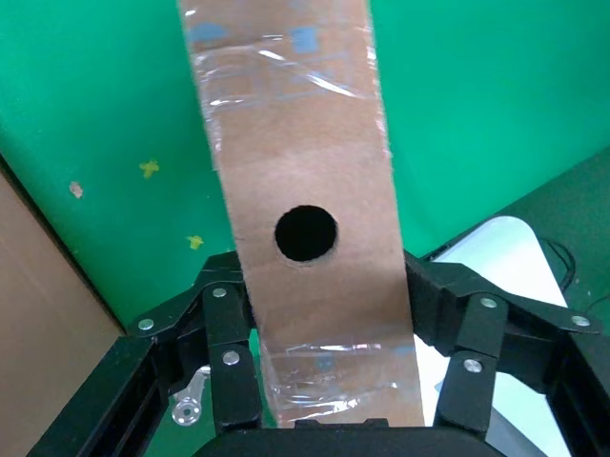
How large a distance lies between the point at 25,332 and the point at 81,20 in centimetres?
17.8

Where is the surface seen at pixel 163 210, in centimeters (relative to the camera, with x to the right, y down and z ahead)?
(-9.7, -1.2, 28.0)

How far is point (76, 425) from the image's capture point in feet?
0.26

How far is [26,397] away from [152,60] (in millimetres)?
197

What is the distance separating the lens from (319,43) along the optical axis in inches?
4.48

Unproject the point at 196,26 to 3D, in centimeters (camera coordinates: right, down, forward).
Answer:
(-2.9, -5.4, 11.0)

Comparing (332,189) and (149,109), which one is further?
(149,109)

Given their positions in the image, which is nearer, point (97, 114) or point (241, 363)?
point (241, 363)

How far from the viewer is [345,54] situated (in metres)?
0.12

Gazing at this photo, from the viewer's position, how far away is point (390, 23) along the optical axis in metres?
0.32

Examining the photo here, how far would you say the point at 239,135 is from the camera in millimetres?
116

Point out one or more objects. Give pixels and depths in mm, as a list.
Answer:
- box (306,162): 120 mm

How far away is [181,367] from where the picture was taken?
0.12 meters

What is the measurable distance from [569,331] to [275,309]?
79 mm

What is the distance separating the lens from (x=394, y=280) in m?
0.13

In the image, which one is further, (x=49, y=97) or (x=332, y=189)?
(x=49, y=97)

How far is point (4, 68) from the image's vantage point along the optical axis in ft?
0.76

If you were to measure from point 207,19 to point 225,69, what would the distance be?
13mm
